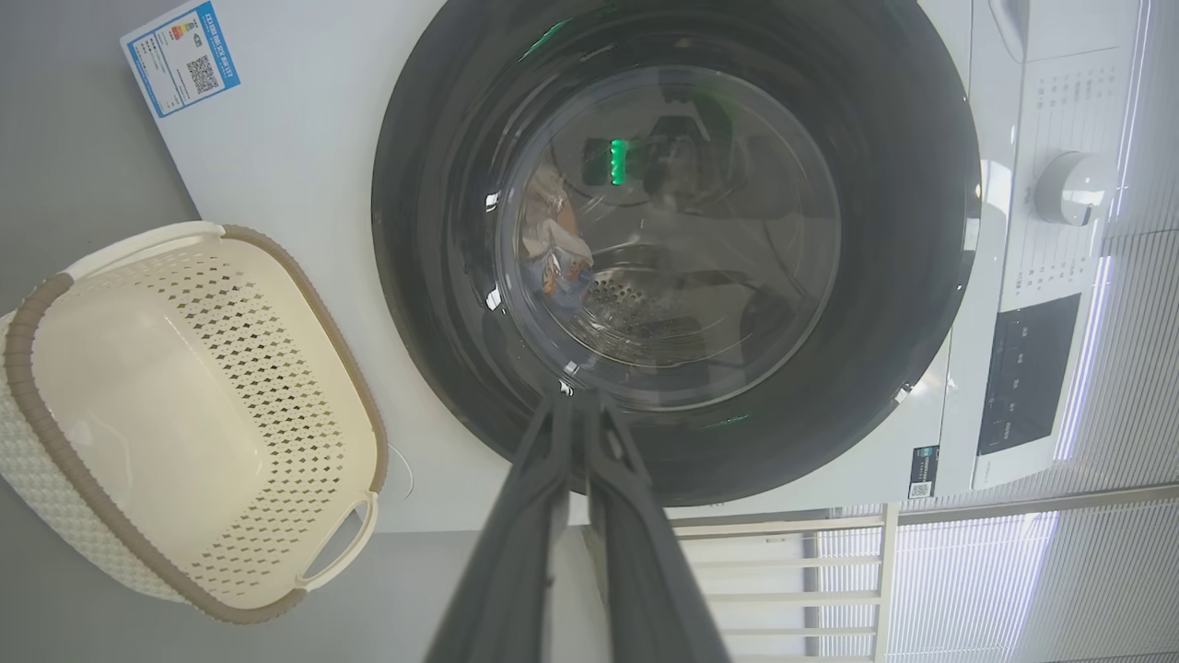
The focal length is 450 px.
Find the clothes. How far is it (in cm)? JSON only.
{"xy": [554, 250], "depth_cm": 49.4}
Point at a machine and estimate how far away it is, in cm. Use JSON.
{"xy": [305, 184], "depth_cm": 44.3}
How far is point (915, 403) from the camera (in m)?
0.445
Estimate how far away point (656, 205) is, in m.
0.454
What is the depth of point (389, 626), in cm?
71.5
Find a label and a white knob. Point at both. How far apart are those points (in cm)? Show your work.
Label: at (180, 56), depth ≈ 41.9 cm
White knob: at (1069, 189), depth ≈ 38.3 cm
Offset in the image plane ≈ 84.9 cm
Depth offset = 41.9 - 38.3 = 3.6 cm
Straight-line distance = √(offset in the image plane² + depth offset²) = √(84.9² + 3.6²) = 85.0 cm
